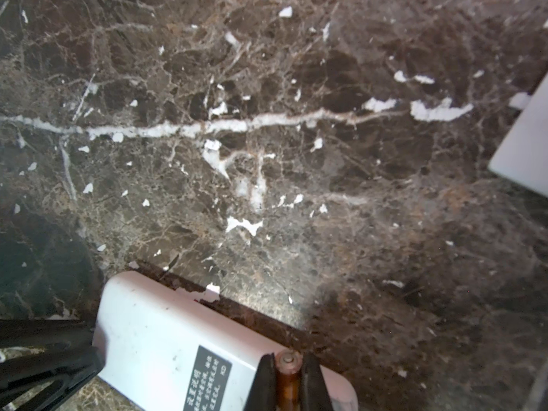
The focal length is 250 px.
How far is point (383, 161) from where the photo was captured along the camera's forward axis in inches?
4.13

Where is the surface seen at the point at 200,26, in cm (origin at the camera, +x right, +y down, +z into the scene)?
(-3.8, -8.6, 13.9)

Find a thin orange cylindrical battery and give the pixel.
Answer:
(287, 391)

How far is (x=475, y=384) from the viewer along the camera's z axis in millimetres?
89

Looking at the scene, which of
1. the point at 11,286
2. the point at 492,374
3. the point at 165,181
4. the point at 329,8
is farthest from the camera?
the point at 11,286

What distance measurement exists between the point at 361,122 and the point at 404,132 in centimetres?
1.8

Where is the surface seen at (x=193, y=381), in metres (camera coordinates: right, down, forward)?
(-0.035, 0.072, 0.108)

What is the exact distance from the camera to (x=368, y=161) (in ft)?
0.35

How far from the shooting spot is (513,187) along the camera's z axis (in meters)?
0.09

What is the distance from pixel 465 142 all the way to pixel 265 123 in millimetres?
83

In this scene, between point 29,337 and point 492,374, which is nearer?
point 492,374

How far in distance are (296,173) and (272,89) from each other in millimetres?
40

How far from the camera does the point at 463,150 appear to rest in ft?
0.31

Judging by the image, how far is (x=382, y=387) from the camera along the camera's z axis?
10.0cm

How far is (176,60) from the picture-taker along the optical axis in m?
0.14

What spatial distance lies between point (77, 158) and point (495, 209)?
0.22 metres

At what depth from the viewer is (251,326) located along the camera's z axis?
0.396ft

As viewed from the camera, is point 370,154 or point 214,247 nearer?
point 370,154
